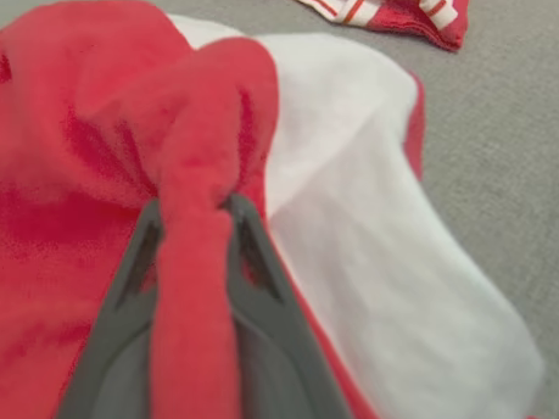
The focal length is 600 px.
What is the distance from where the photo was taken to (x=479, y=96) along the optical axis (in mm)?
315

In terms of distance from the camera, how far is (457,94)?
313mm

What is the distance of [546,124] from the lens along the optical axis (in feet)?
1.007

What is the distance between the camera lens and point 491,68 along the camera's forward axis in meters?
0.340
